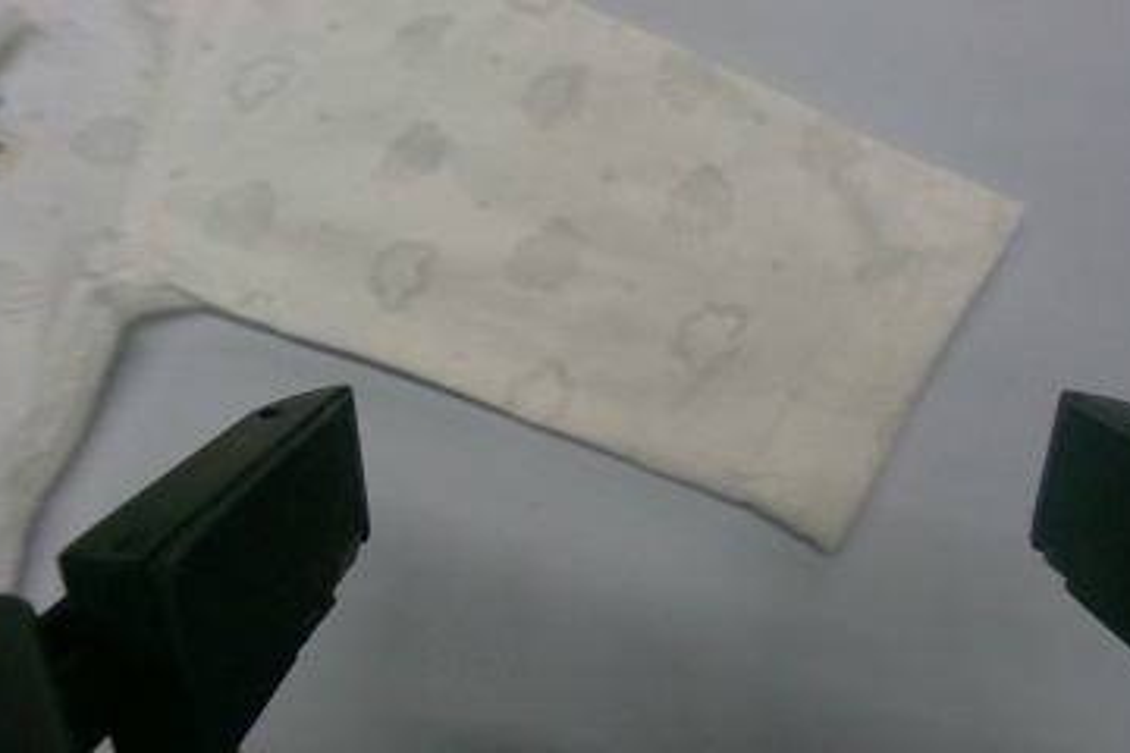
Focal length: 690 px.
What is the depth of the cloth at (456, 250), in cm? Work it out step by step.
True size ≈ 19.4 cm
Edge pixels: (117, 217), (967, 301)
Apparent size = √((967 − 117)² + (301 − 217)²) = 854 px
Depth = focal length × true size ÷ apparent size = 690 × 19.4 ÷ 854 = 15.7 cm
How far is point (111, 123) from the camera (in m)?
0.165
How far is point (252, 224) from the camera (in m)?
0.158
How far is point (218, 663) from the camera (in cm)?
6.2
